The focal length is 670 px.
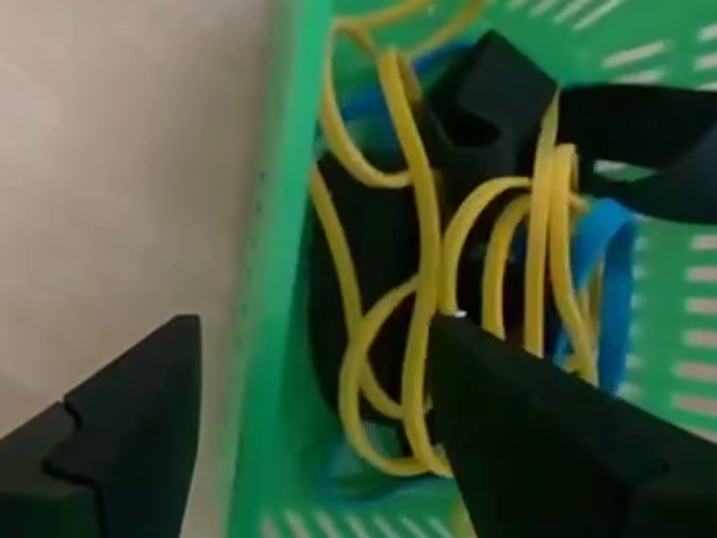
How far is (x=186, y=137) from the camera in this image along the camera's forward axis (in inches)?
5.77

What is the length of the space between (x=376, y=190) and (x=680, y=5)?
0.091 meters

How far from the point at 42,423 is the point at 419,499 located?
0.119m

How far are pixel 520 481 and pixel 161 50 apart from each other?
115 mm

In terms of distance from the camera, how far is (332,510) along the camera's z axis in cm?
15.8

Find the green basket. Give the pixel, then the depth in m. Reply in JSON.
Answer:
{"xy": [532, 174], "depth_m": 0.142}

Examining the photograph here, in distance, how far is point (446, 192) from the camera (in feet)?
0.445

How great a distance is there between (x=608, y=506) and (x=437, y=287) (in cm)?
6.6

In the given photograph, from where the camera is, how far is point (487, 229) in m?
0.138

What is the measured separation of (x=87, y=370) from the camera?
0.450ft

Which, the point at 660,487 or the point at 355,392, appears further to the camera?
the point at 355,392

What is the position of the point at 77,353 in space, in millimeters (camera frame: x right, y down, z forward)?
(-60, 18, 136)

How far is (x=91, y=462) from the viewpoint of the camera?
58 millimetres

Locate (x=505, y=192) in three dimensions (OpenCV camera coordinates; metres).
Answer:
(0.029, -0.015, 0.138)

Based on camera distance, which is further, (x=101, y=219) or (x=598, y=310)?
(x=598, y=310)

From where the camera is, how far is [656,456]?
70 millimetres

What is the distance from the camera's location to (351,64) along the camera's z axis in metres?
0.152

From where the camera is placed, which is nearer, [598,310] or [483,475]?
[483,475]
